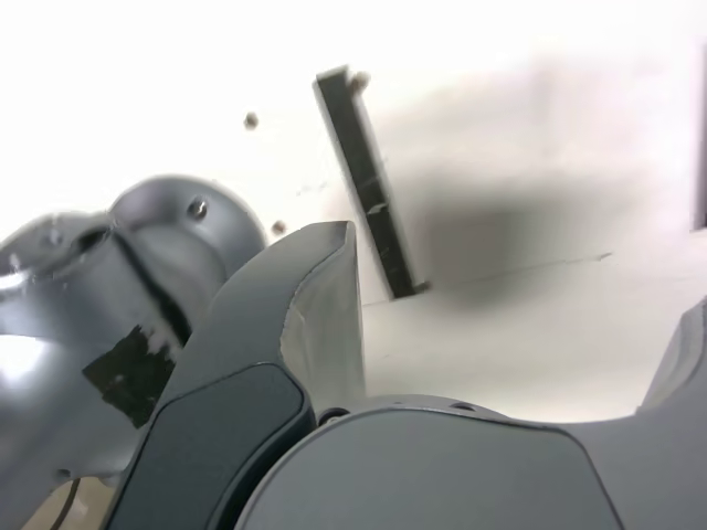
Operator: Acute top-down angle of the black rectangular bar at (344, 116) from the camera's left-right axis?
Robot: 72 degrees.
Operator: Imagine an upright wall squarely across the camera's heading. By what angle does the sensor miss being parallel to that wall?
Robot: 59 degrees.
